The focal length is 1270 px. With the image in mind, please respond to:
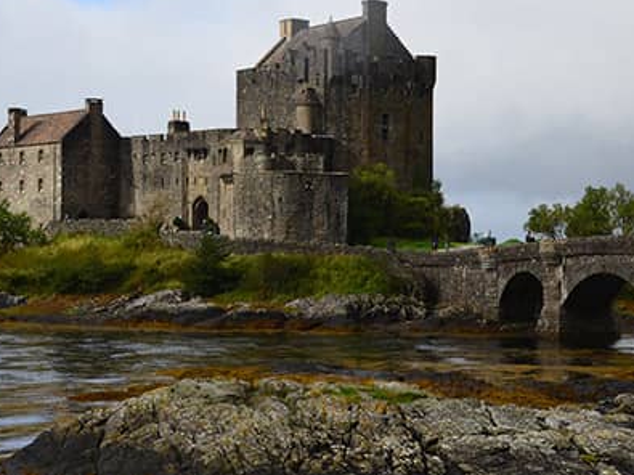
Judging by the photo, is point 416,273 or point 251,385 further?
point 416,273

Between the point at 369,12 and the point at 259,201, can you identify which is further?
the point at 369,12

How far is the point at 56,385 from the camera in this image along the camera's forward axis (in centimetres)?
2796

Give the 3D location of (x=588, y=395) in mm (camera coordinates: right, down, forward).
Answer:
(5383, 3137, 25751)

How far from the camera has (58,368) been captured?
105 ft

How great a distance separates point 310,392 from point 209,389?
4.58ft

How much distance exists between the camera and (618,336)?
44900mm

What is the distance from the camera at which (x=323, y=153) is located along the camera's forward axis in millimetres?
61478

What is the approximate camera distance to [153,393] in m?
17.6

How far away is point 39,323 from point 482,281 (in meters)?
17.2

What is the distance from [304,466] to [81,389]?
41.5ft

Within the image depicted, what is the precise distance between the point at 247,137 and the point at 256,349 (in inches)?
868

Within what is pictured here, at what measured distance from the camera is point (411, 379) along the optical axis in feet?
92.3

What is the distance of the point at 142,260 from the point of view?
5476 cm

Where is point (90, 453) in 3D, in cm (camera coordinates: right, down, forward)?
(-301, 287, 1688)

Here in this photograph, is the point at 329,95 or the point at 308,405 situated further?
the point at 329,95

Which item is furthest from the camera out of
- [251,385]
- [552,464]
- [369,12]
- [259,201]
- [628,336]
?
[369,12]

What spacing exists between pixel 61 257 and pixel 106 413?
132ft

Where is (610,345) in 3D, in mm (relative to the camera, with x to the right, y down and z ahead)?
(9283, 3418, 40983)

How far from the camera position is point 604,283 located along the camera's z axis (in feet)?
142

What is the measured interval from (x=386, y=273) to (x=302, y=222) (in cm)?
712

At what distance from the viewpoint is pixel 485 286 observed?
47.5m

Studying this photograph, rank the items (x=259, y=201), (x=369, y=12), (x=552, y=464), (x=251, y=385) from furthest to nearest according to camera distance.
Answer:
(x=369, y=12), (x=259, y=201), (x=251, y=385), (x=552, y=464)
